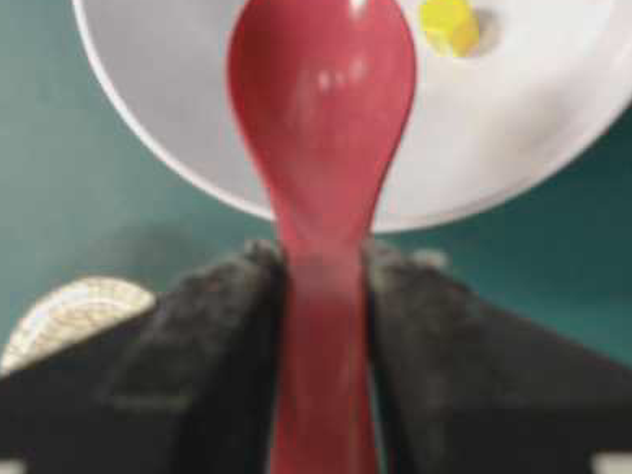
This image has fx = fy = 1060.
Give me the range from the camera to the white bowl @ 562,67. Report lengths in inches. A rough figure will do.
11
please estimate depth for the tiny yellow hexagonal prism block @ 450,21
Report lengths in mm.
293
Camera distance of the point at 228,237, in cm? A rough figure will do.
33
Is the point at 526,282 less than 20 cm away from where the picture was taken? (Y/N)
N
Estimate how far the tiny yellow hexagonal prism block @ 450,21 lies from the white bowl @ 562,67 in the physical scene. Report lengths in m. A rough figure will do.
0.03
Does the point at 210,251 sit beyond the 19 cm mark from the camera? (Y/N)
Y
